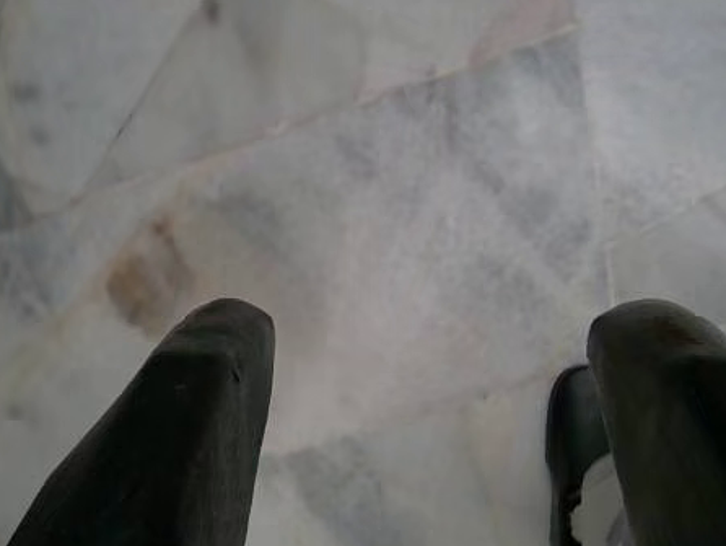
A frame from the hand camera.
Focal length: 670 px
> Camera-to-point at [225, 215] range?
About 0.685 m.
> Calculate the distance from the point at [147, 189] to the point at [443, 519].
About 0.452 m.
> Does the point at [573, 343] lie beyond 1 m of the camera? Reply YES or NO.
NO.
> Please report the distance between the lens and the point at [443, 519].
About 0.637 m.
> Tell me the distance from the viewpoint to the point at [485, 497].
About 0.630 m.
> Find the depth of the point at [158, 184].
About 0.700 m.
